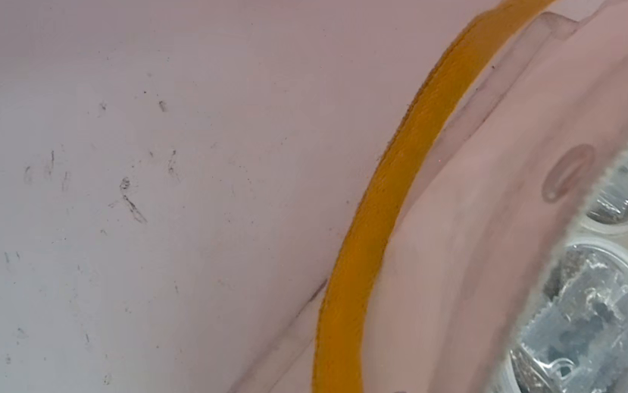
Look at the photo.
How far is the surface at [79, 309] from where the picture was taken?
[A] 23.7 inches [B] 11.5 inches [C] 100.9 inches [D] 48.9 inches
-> B
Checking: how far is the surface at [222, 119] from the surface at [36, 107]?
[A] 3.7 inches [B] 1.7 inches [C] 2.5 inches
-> A
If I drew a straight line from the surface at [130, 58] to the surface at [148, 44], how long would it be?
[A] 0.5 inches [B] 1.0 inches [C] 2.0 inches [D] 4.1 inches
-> A
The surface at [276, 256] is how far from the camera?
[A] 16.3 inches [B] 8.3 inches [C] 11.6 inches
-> C
